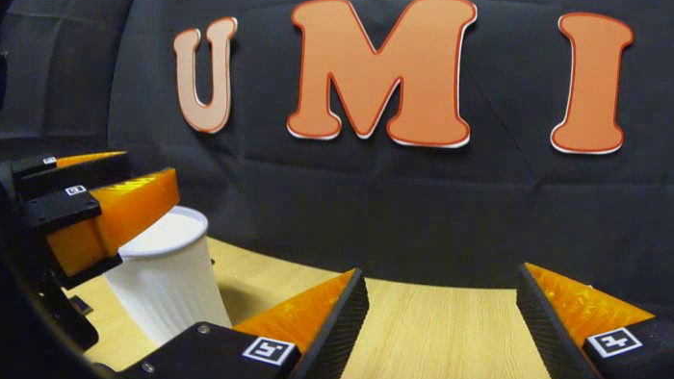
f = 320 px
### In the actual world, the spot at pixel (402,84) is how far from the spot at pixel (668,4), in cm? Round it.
~48 cm

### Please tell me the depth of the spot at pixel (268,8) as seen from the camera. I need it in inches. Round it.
~18 in

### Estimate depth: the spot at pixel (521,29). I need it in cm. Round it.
~31 cm

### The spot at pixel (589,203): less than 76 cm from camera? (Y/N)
Y

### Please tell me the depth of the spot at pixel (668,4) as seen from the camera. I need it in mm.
~171 mm

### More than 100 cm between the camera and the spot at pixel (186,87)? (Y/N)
N

